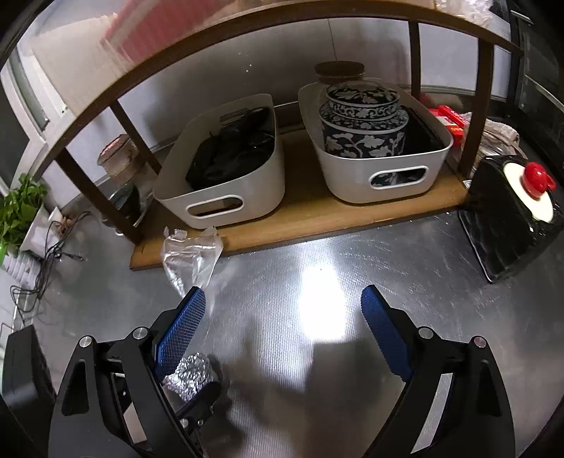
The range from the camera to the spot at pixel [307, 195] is 237 millimeters.
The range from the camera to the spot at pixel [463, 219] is 170 millimeters.
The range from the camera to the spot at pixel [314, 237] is 210 millimeters.
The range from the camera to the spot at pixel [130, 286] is 235 millimeters.
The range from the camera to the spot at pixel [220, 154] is 275 millimeters.
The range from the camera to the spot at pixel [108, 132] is 304 millimeters.
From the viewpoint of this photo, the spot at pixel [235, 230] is 232 millimeters away.
